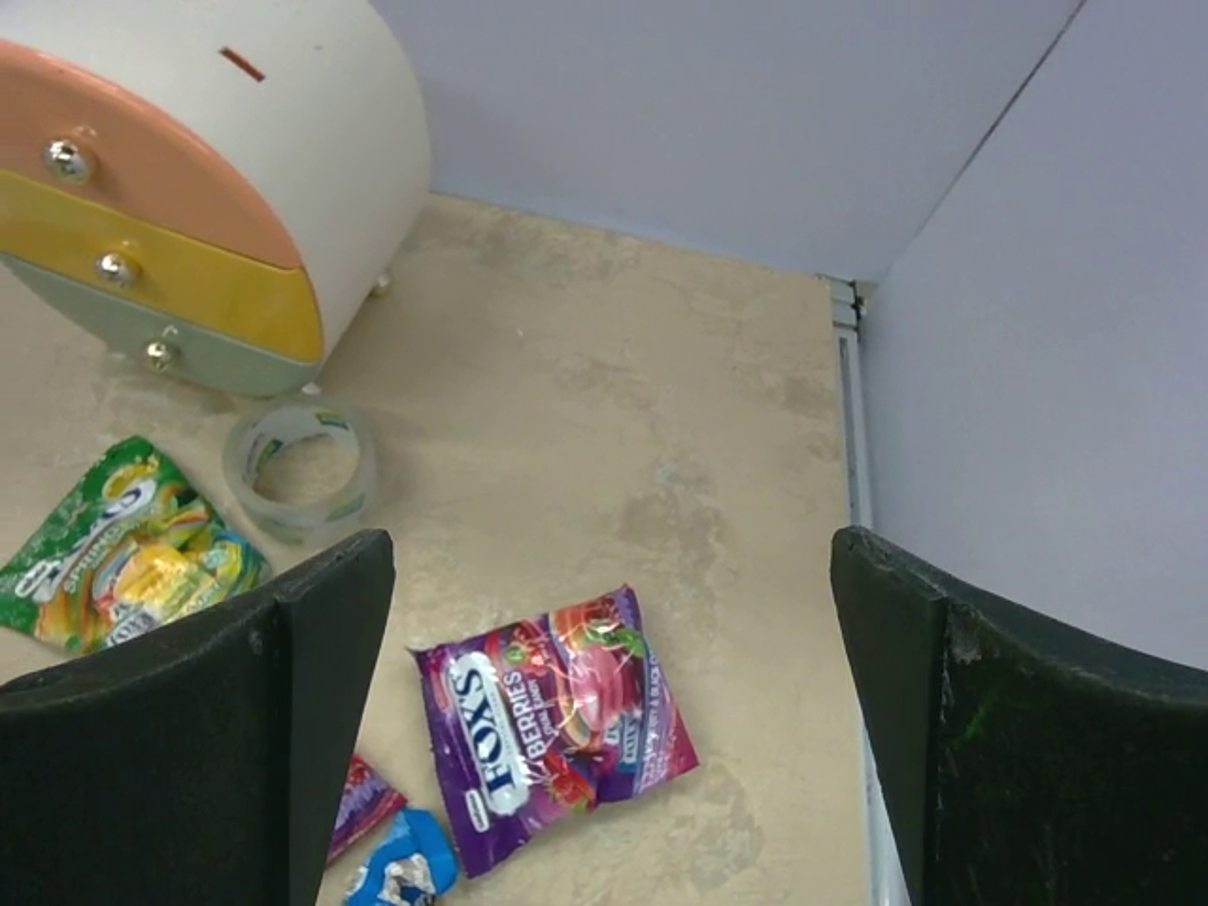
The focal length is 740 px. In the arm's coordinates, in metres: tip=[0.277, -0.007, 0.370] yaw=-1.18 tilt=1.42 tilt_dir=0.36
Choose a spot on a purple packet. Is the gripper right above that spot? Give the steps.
Purple packet: pixel (555, 721)
Where the gripper would land: (516, 770)
Error right in the picture ≈ 0.021 m
Error up in the picture ≈ 0.026 m
Picture right, in the arm's axes = (cos(yaw), sin(yaw)) = (cos(-1.18), sin(-1.18)) = (0.381, -0.925)
Picture up, in the arm's axes = (-sin(yaw), cos(yaw)) = (0.925, 0.381)
Move = error right * picture right + error up * picture up = 0.021 * (0.381, -0.925) + 0.026 * (0.925, 0.381) = (0.032, -0.010) m
New position = tip + move = (0.277, -0.007) + (0.032, -0.010) = (0.309, -0.017) m
Distance to move = sqrt(0.032^2 + (-0.010)^2) = 0.034 m
Lined up (within 0.02 m)? 0.034 >= 0.02, so no
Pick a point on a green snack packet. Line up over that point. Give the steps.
Green snack packet: pixel (136, 552)
Where the gripper would land: (516, 770)
Error right in the picture ≈ -0.232 m
Error up in the picture ≈ 0.112 m
Picture right, in the arm's axes = (cos(yaw), sin(yaw)) = (cos(-1.18), sin(-1.18)) = (0.381, -0.925)
Picture up, in the arm's axes = (-sin(yaw), cos(yaw)) = (0.925, 0.381)
Move = error right * picture right + error up * picture up = -0.232 * (0.381, -0.925) + 0.112 * (0.925, 0.381) = (0.015, 0.257) m
New position = tip + move = (0.277, -0.007) + (0.015, 0.257) = (0.292, 0.250) m
Distance to move = sqrt(0.015^2 + 0.257^2) = 0.257 m
Already lined up (within 0.02 m)? 0.257 >= 0.02, so no
